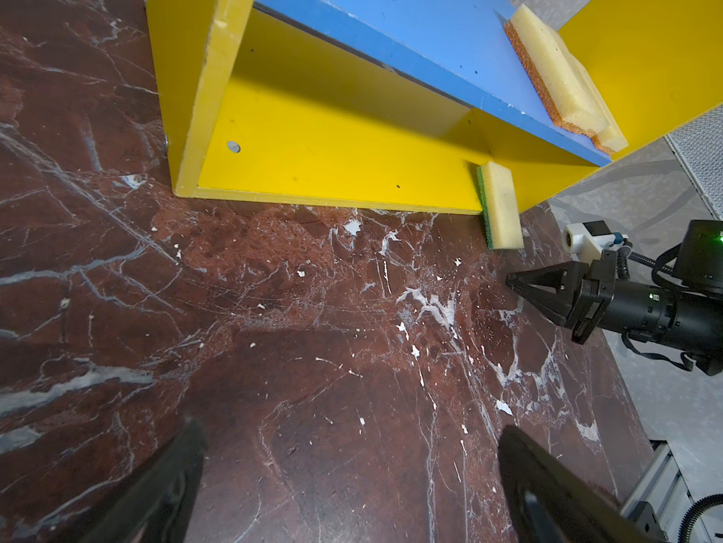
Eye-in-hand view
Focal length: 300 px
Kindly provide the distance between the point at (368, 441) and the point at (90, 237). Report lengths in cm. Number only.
21.6
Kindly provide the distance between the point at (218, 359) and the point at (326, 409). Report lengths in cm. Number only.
8.1
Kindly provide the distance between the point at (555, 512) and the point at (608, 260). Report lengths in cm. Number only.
36.0
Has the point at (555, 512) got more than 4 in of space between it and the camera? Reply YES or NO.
NO
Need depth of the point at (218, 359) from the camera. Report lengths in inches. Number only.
7.2
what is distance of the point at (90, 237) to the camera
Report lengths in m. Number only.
0.165
